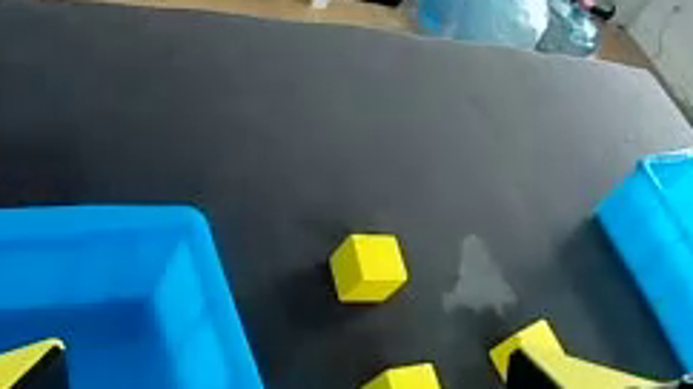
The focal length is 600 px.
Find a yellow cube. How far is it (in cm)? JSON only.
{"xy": [367, 261], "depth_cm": 32.7}
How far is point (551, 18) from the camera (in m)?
1.761
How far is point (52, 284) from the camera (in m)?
0.249
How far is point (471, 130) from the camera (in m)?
0.506
